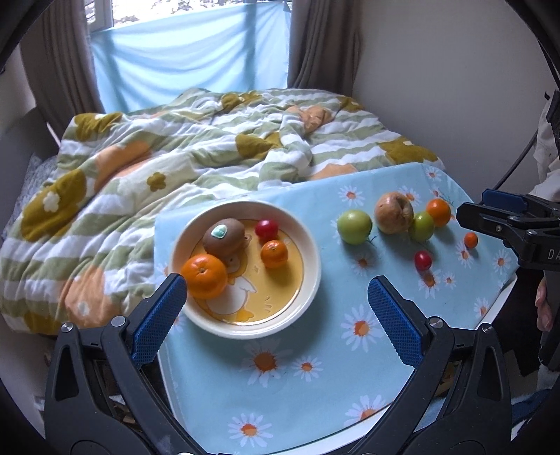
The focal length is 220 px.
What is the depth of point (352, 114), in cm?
99.0
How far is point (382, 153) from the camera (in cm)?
71.1
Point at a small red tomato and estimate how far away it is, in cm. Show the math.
Pixel: (267, 228)
Edges: (254, 230), (278, 230)
Span in pixels = 278 - 254 = 24 px
Physical span ≈ 3.3 cm
Distance from the camera = focal length · physical span / span in pixels = 220 · 3.3 / 24 = 30.2 cm
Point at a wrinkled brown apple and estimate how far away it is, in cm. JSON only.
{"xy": [393, 212], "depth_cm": 30.2}
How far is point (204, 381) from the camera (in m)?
0.193
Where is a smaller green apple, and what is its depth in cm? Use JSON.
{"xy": [420, 231], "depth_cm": 30.7}
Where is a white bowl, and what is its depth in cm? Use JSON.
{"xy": [255, 210], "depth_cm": 33.0}
